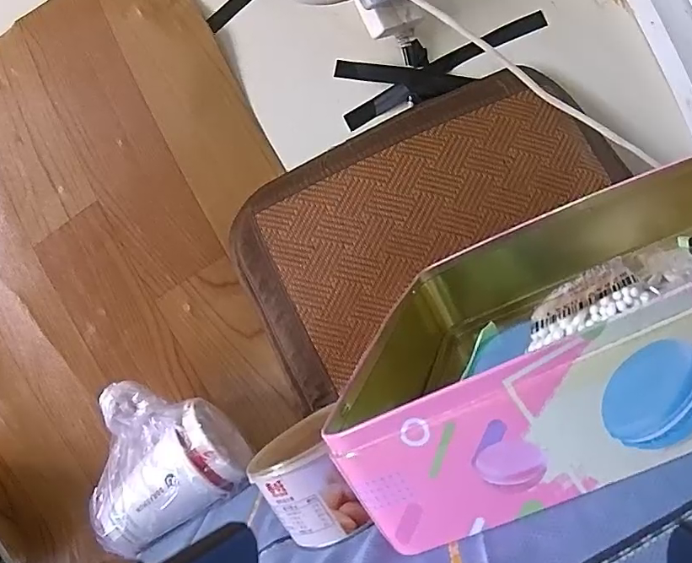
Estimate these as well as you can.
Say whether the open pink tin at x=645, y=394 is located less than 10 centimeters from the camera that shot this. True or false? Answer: false
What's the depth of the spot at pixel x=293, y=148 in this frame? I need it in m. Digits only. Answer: 0.601
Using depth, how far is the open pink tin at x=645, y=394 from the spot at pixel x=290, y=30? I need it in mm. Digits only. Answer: 504
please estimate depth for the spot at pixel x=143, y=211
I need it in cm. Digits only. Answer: 59.9
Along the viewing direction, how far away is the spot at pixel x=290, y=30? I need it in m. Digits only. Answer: 0.592
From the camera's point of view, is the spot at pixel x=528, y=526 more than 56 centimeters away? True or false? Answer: false
